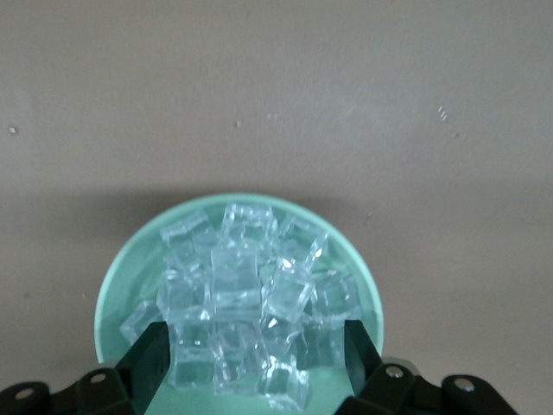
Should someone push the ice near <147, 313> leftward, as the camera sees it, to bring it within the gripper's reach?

no

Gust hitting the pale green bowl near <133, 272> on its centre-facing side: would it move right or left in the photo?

left

